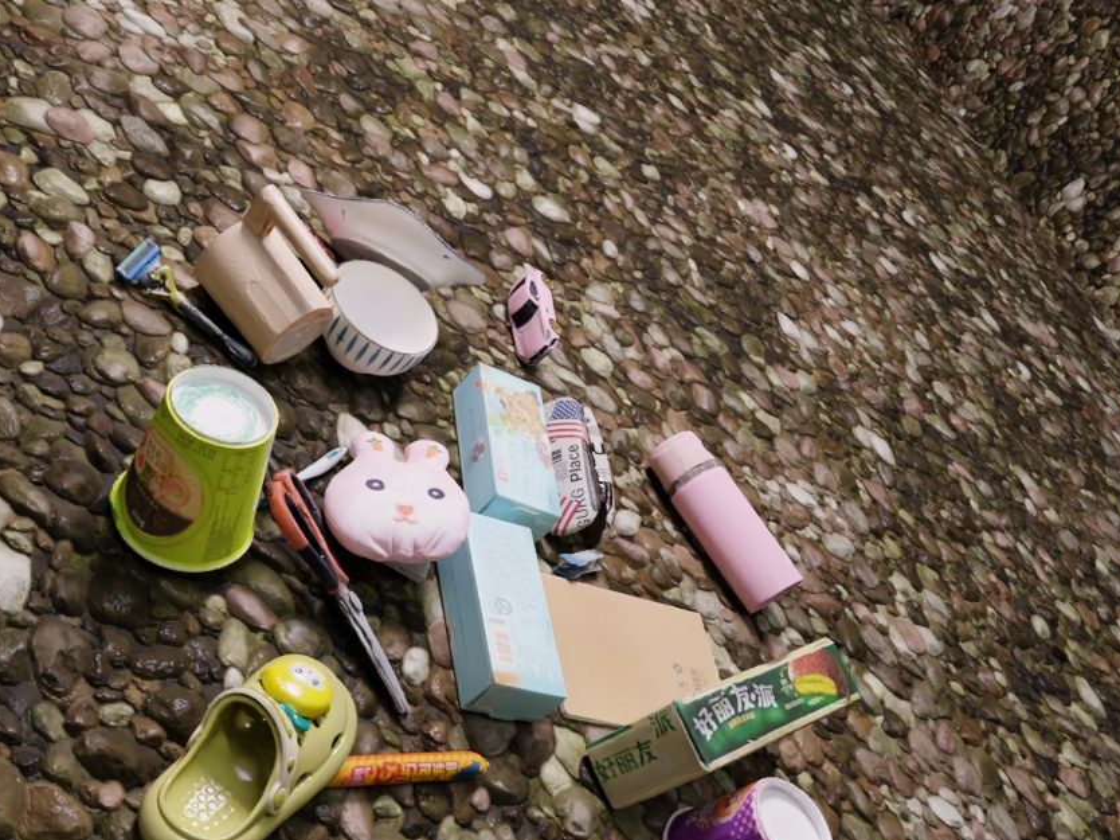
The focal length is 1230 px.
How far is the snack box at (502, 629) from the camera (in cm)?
103.3
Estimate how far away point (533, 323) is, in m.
1.321
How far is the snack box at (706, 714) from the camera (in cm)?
105.1
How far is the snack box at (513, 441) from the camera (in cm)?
117.2
